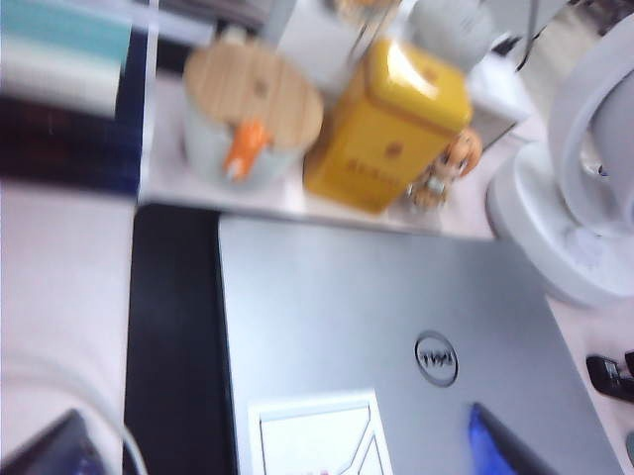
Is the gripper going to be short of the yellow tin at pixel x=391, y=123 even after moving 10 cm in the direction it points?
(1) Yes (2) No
(1) Yes
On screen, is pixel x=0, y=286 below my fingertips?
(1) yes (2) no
(2) no
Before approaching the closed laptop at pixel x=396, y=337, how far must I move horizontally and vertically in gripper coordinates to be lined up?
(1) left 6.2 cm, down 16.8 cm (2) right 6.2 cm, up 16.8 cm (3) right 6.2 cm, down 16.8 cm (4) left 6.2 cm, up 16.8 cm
(3) right 6.2 cm, down 16.8 cm
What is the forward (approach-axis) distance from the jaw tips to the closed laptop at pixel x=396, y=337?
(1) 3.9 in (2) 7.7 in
(2) 7.7 in
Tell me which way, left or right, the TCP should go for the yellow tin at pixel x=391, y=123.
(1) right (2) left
(1) right
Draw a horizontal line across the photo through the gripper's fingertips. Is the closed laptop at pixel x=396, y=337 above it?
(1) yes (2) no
(1) yes
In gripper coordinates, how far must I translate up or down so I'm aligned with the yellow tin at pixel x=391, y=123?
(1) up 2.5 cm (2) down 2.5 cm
(2) down 2.5 cm
